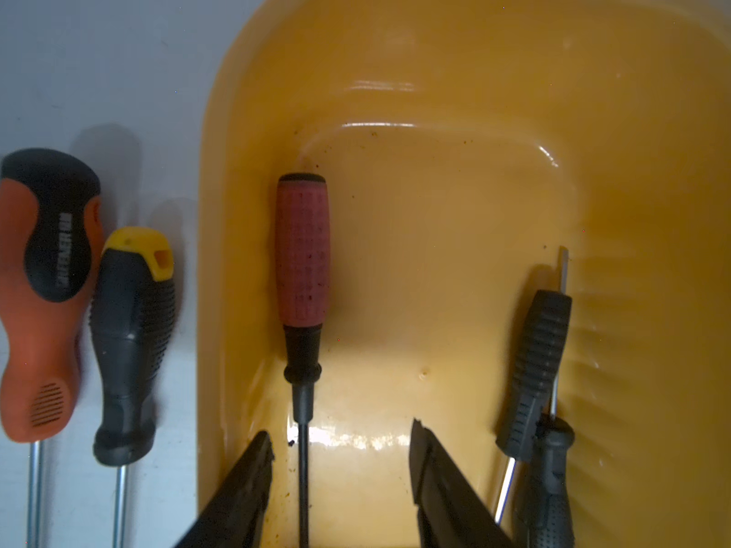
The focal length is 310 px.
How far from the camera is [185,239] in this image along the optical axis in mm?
126

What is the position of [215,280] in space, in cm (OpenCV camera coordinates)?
(-3.6, 0.1, 7.0)

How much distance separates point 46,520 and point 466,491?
0.18 metres

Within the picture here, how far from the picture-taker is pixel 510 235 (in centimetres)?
14.9

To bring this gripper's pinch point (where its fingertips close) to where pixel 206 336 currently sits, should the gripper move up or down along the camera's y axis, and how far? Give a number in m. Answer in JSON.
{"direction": "up", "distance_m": 0.035}

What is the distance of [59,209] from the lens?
0.312 feet

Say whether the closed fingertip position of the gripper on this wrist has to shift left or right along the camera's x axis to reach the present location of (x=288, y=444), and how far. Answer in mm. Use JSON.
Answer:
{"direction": "left", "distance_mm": 28}

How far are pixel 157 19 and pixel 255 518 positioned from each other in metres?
0.17

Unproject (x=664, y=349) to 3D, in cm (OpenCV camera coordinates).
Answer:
(10.8, 2.5, 12.1)

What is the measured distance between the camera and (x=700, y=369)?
11.1cm

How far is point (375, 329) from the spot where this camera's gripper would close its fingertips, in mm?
54

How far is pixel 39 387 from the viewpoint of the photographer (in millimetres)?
103

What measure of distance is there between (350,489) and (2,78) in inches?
8.61

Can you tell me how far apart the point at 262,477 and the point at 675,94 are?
154mm

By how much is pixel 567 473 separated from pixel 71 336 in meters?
0.22

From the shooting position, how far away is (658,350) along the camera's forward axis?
123 mm

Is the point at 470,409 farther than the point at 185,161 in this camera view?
Yes

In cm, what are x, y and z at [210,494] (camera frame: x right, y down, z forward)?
(-3.8, 5.0, 7.3)

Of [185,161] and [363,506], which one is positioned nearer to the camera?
[185,161]

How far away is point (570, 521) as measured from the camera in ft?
0.49

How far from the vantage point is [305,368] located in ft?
0.39

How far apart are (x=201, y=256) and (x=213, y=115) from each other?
0.03 m

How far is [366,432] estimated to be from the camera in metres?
0.15

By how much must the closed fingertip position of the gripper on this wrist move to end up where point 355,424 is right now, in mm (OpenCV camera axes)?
(2, 17, 49)
